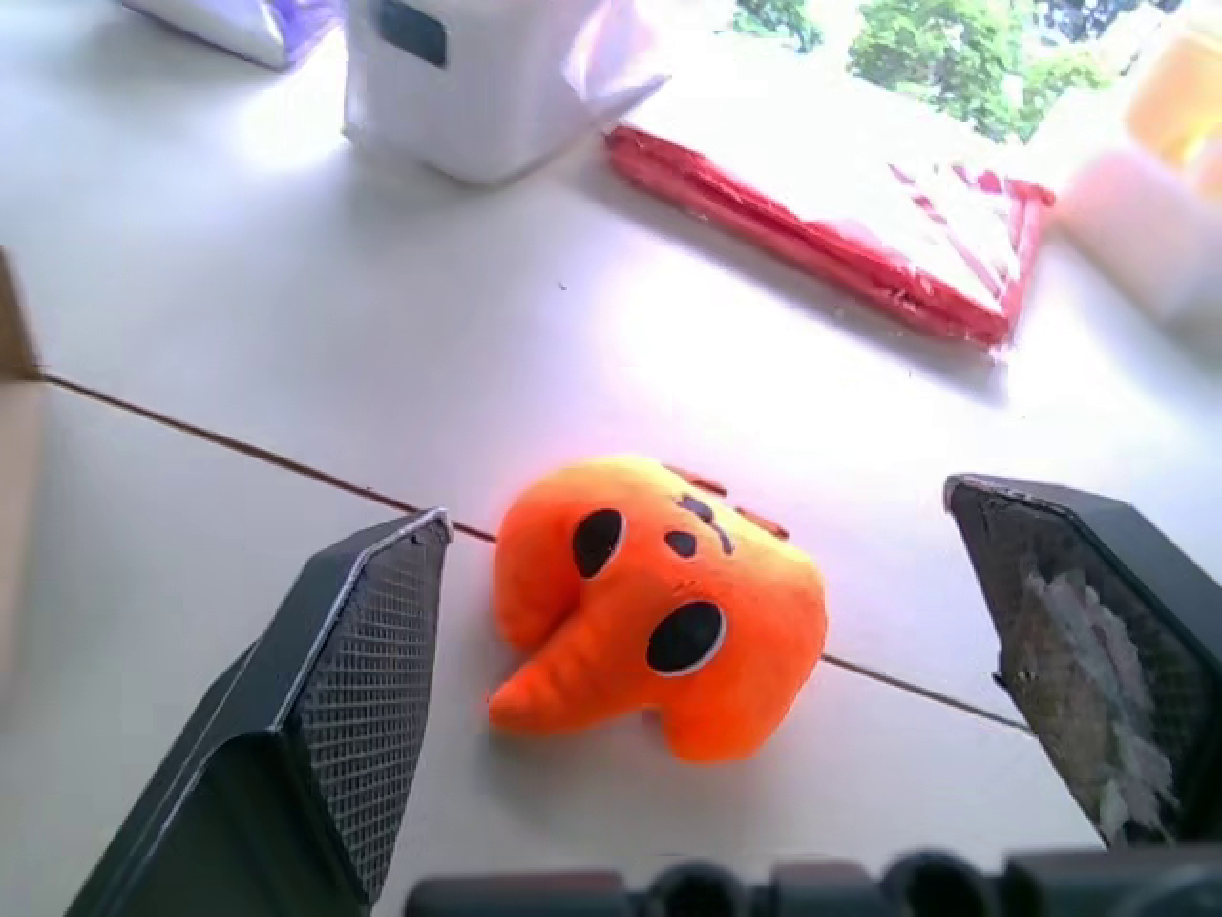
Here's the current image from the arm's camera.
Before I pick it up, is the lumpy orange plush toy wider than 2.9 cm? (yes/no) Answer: Yes.
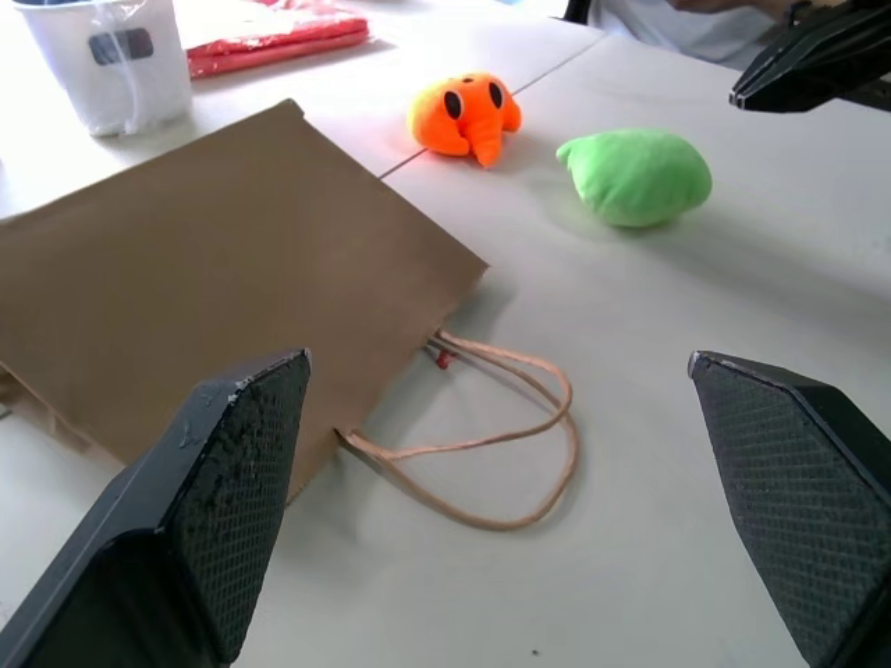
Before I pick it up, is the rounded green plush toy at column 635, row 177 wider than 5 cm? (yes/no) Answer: Yes.
